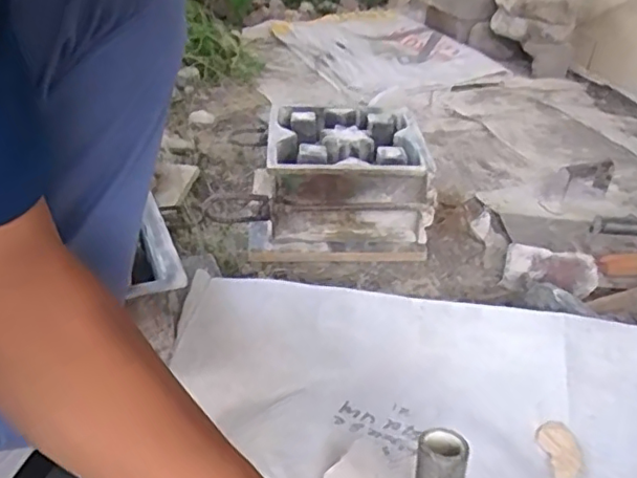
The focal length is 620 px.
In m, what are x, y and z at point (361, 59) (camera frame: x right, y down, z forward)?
(0.110, -0.453, 1.555)

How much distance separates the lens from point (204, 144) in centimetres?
116.5

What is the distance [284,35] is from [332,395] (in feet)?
4.139

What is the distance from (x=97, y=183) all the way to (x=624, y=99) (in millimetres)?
1317

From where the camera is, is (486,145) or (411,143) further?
(486,145)

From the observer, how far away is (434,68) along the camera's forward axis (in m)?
1.513

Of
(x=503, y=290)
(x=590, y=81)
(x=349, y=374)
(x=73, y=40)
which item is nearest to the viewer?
(x=73, y=40)

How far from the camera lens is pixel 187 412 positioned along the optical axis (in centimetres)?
35.6

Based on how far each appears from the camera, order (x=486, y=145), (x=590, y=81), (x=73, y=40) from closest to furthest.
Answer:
1. (x=73, y=40)
2. (x=486, y=145)
3. (x=590, y=81)

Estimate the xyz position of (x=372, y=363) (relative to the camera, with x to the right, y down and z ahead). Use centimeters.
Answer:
(6.0, 13.9, 69.1)

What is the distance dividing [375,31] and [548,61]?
1.660ft

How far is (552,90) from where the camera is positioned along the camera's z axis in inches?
57.36

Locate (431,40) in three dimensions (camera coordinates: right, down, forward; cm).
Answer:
(29.5, -52.0, 161.4)

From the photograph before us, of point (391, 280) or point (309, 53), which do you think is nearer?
point (391, 280)

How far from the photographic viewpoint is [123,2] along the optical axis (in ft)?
1.456

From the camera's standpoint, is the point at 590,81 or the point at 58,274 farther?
the point at 590,81

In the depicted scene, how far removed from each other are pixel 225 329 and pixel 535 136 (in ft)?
2.798

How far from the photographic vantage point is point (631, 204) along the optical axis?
1.054 meters

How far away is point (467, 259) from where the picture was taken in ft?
2.903

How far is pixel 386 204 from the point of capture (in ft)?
2.768

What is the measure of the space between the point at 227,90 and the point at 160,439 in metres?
1.130

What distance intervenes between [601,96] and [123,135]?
1318 mm

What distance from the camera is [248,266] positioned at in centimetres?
86.1
